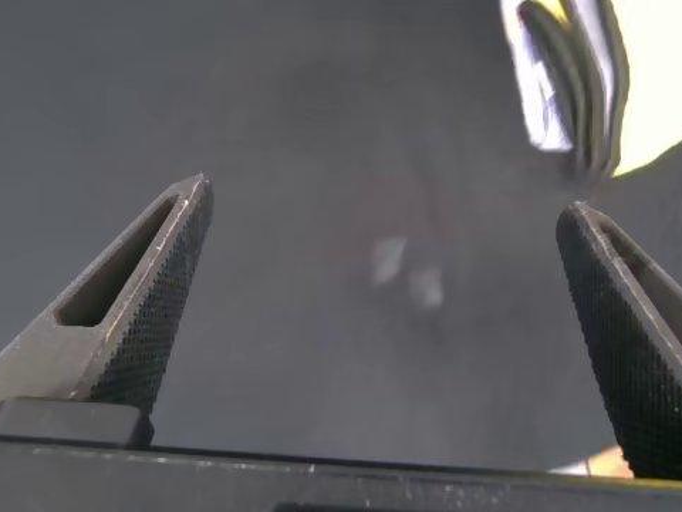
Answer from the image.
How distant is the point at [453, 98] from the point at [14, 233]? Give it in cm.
Roughly 30.9 cm
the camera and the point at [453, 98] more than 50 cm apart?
No
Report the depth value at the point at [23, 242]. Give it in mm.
Roughly 300 mm
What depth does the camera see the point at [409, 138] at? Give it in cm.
Roughly 32.0 cm
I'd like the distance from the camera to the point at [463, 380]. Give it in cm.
Roughly 34.3 cm
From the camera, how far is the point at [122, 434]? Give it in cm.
Roughly 6.2 cm
